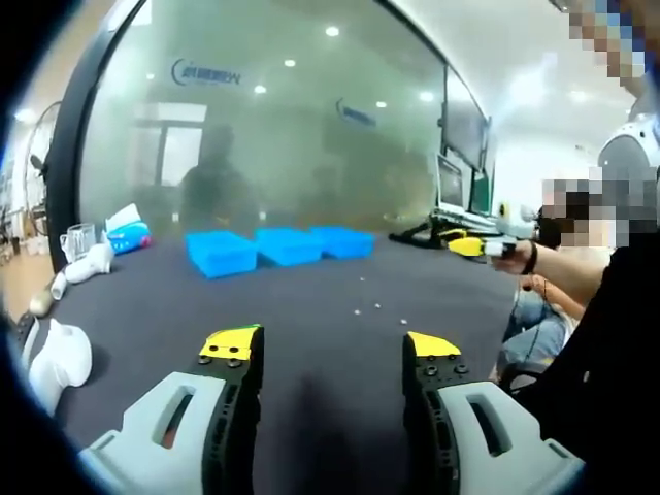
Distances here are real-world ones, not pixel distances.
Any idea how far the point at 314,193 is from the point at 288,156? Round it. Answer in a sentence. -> In the real scene, the point at 314,193 and the point at 288,156 are separated by 17 cm, point to point.
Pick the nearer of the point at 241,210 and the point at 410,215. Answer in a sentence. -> Comparing the point at 241,210 and the point at 410,215, the smaller distance from the camera belongs to the point at 241,210.
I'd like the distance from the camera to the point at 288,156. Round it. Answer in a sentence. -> The depth of the point at 288,156 is 71 cm.
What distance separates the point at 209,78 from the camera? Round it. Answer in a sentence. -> From the viewpoint of this photo, the point at 209,78 is 45 cm away.
